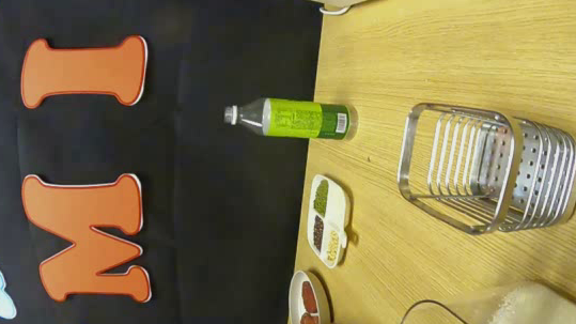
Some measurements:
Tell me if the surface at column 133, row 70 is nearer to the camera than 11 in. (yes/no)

No

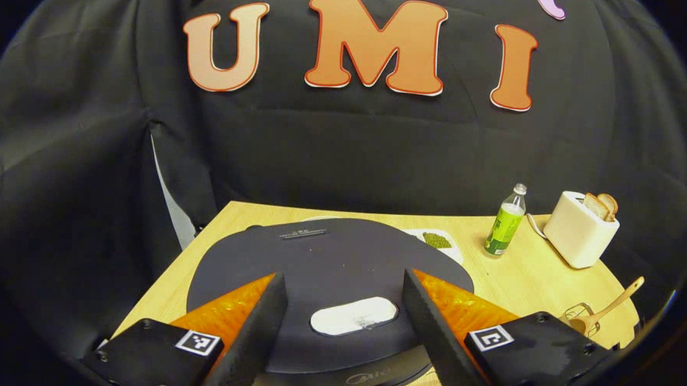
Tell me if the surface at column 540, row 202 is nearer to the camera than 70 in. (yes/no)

Yes

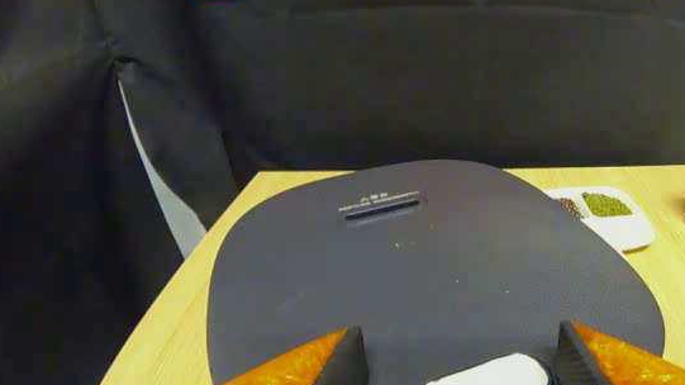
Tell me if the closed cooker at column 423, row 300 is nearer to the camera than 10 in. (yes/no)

Yes

